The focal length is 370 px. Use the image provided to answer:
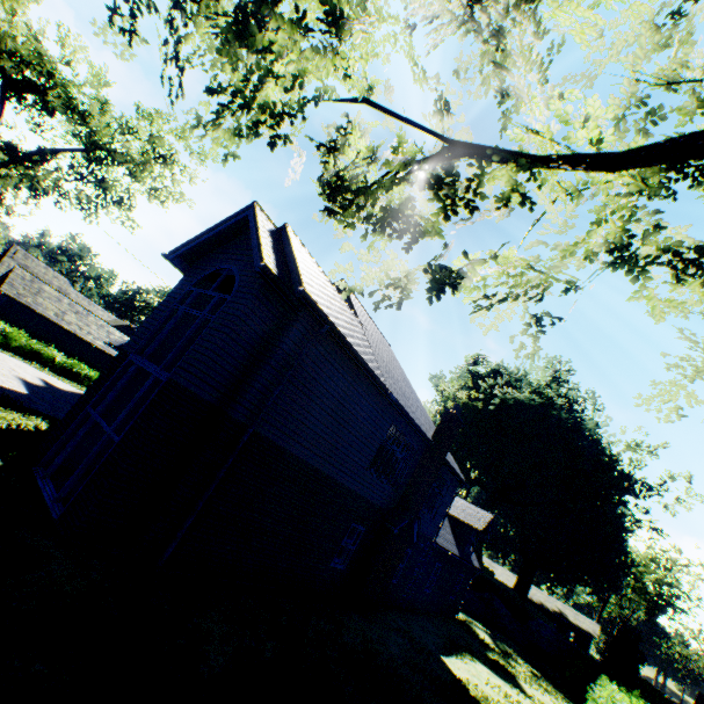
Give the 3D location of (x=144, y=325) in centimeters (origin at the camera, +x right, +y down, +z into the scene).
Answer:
(-614, -78, 1112)

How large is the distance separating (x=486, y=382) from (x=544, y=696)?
128 feet

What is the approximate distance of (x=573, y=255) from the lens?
289 centimetres

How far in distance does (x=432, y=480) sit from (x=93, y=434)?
1260 centimetres

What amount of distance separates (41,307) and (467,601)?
44.8m

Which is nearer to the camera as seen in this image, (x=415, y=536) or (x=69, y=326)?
(x=415, y=536)

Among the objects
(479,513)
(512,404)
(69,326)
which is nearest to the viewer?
(479,513)

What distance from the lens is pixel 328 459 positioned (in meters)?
11.6

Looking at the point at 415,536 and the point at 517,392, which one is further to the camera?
the point at 517,392

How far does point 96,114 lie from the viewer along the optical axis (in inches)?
1090

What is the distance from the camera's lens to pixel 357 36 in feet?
7.94

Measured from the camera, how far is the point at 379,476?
2892cm

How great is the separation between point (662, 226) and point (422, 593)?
22.1m

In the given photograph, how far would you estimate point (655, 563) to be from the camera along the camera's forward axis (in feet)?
209

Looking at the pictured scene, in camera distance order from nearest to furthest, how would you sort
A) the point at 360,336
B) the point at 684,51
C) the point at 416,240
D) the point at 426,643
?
the point at 416,240
the point at 684,51
the point at 360,336
the point at 426,643

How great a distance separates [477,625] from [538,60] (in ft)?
102

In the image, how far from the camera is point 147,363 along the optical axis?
9647 mm

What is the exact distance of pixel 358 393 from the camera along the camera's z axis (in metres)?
12.0

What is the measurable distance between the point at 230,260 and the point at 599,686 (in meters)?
25.2

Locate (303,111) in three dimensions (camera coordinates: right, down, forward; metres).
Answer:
(-0.36, -1.77, 2.77)

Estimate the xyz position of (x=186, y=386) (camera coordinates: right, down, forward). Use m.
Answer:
(-3.68, 0.78, 8.30)

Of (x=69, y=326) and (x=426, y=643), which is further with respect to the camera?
(x=69, y=326)

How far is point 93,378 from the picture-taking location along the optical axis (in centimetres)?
3171
